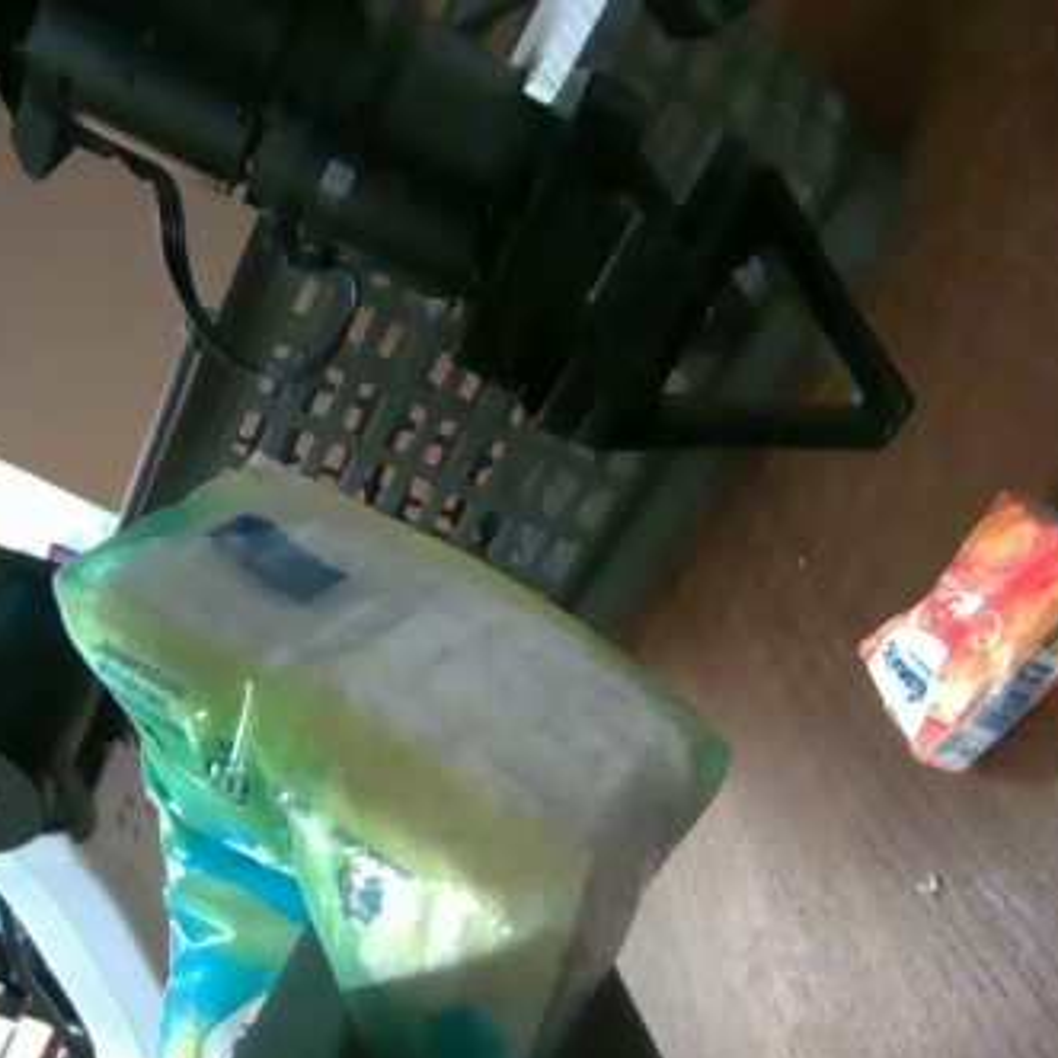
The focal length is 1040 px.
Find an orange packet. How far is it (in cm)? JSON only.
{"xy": [1034, 596], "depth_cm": 28.8}
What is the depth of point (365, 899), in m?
0.072
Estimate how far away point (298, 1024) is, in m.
0.069
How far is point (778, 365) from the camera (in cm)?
48.7
